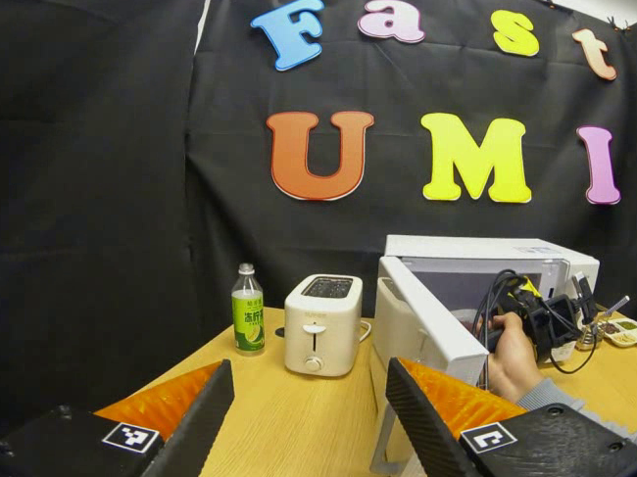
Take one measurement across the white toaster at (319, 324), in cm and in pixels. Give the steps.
Physical size: about 12.1 cm
Edge pixels: (284, 322), (358, 327)
Apparent size = sqrt((358 - 284)^2 + (327 - 322)^2) = 74 px
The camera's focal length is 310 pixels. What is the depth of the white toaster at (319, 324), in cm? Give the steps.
Depth = focal length * physical size / apparent size = 310 * 12.1 / 74 = 50.7 cm
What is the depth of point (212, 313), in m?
0.916
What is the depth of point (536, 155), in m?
0.752
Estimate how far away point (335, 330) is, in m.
0.471
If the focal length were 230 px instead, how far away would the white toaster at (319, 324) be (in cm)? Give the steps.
Depth = focal length * physical size / apparent size = 230 * 12.1 / 74 = 37.6 cm
